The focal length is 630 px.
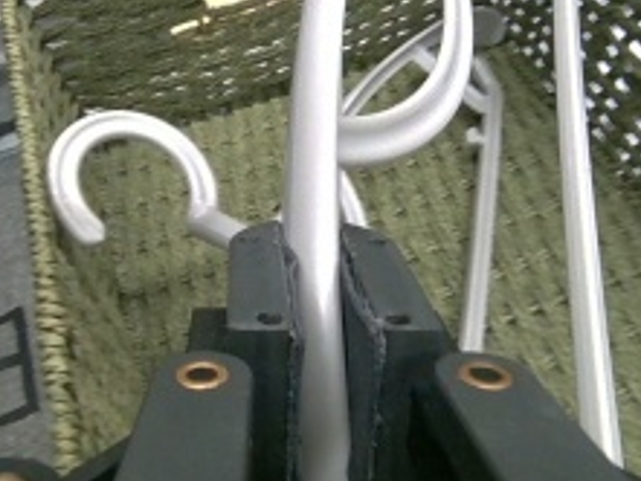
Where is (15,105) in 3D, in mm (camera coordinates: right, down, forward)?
(-108, -48, 213)

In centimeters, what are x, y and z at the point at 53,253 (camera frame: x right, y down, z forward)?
(-8.1, 0.4, 18.3)

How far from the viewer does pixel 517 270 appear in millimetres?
303

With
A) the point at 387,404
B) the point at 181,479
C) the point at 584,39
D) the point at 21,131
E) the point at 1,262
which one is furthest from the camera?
the point at 1,262

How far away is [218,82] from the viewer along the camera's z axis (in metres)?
0.355

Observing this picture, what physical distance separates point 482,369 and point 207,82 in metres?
0.306

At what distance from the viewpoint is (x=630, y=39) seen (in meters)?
0.290

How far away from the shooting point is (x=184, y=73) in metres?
0.342

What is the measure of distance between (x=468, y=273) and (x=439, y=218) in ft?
0.116

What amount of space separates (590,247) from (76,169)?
0.585 ft

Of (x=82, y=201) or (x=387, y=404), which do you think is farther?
(x=82, y=201)

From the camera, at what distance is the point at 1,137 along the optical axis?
4.086ft

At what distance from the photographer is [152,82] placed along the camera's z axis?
1.110 feet

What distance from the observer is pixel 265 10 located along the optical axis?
336 mm

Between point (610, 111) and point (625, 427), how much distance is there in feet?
0.481

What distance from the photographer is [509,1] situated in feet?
1.203

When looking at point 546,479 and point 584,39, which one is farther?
point 584,39
